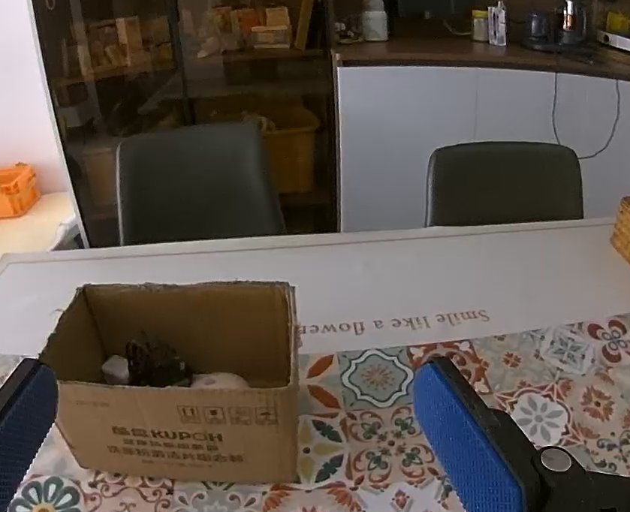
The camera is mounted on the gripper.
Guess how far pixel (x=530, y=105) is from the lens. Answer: 1.175 m.
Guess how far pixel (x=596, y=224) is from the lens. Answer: 0.856 m.
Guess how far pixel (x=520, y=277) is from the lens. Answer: 0.716 m.
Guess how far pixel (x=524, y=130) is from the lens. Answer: 1.212 m.
